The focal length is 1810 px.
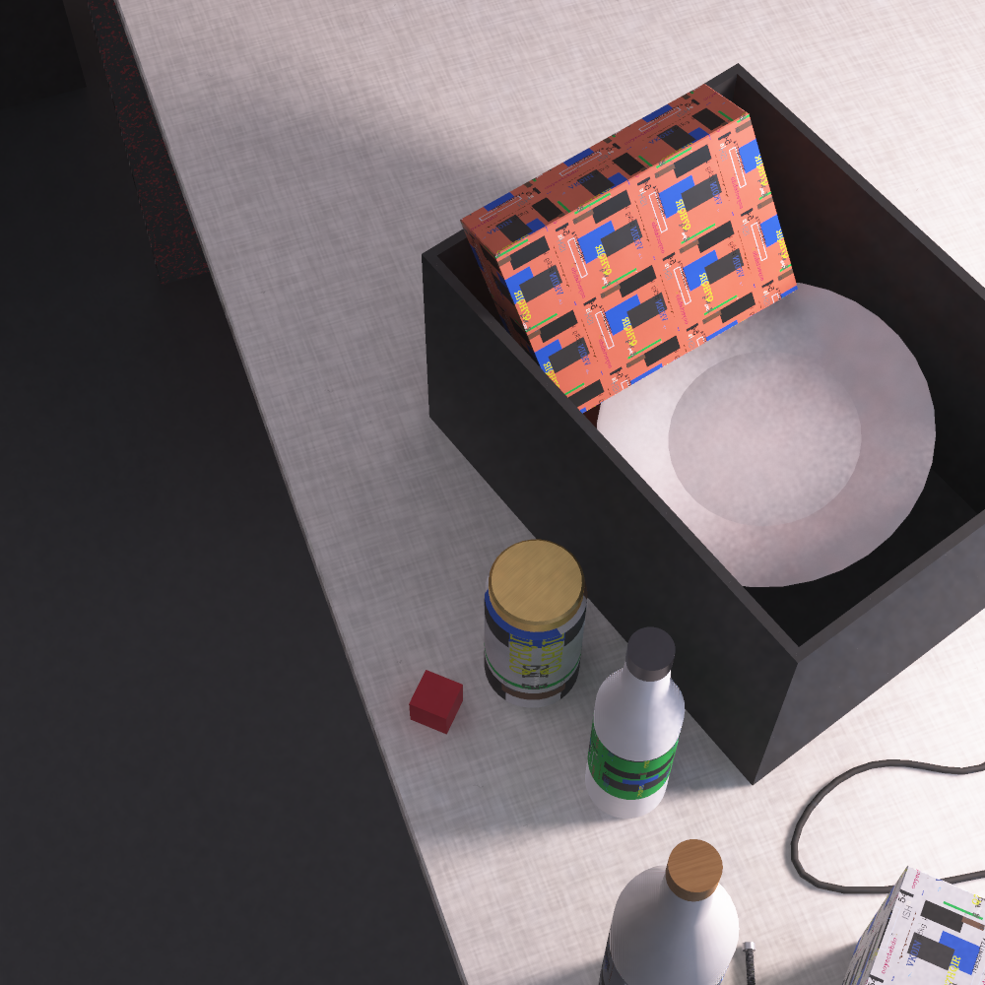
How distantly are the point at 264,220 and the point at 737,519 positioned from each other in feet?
1.723

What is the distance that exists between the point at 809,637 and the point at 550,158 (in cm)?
50.9

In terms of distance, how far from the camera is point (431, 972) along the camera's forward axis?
209.3cm

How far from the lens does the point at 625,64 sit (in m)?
1.672

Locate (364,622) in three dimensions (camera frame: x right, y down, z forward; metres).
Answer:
(-0.098, 0.100, 1.392)

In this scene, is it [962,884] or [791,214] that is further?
[791,214]

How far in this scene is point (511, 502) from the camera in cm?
142.9

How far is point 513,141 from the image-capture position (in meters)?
1.627

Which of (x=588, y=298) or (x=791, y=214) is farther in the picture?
(x=791, y=214)

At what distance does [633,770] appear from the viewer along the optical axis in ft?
4.037

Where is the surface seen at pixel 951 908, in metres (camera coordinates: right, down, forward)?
(0.281, 0.255, 1.109)

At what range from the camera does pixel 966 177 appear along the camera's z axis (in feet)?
5.278

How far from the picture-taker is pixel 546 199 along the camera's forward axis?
4.112 feet

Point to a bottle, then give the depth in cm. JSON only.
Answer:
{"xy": [673, 923], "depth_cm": 103.5}

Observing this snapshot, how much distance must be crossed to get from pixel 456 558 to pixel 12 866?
994 millimetres

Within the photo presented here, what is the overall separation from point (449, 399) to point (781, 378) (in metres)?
0.257

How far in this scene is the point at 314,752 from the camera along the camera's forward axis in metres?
2.225

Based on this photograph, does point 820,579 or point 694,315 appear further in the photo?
point 820,579
